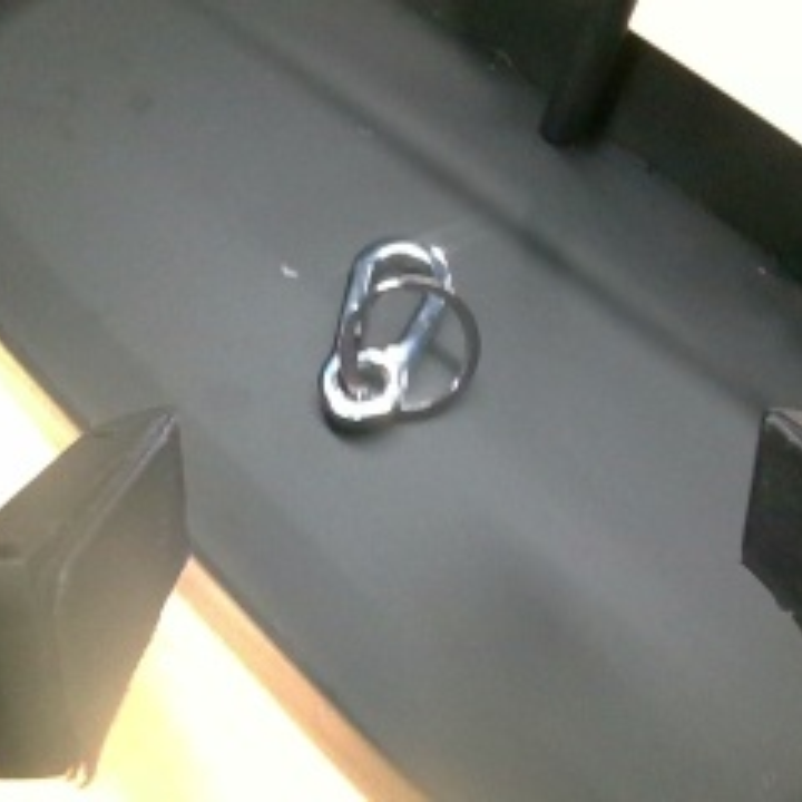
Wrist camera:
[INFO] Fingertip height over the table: 2in.
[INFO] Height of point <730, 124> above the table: 1in.
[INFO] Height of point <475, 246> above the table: 0in.
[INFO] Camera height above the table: 6in.
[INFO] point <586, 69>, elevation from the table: 1in.
